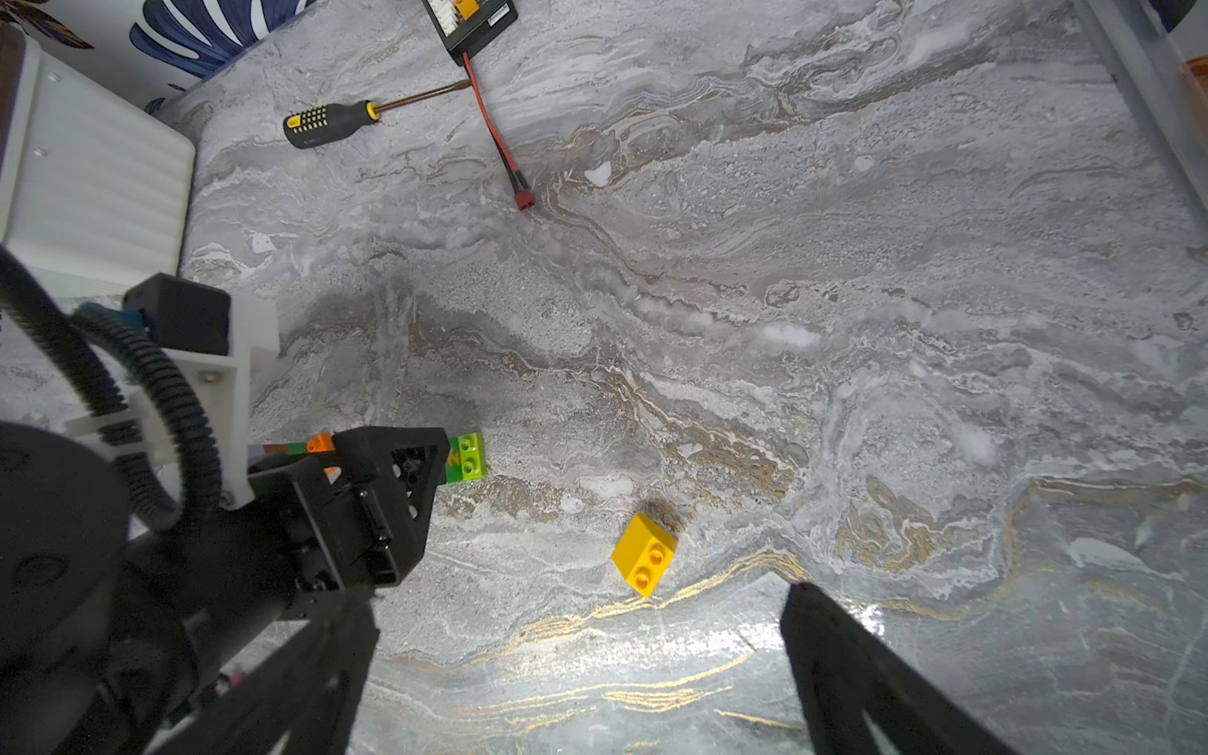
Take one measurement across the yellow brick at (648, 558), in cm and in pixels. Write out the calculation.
Actual size ≈ 3.5 cm
Edge pixels: (620, 541), (666, 569)
Size in the image = sqrt((666 - 620)^2 + (569 - 541)^2) = 54 px
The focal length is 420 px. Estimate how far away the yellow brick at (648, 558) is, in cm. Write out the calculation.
Distance = focal length * actual size / size in the image = 420 * 3.5 / 54 = 27.2 cm
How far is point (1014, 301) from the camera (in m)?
0.245
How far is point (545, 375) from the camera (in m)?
0.325
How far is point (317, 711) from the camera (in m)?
0.078
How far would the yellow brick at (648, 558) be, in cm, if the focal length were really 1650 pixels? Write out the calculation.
Distance = focal length * actual size / size in the image = 1650 * 3.5 / 54 = 106.9 cm
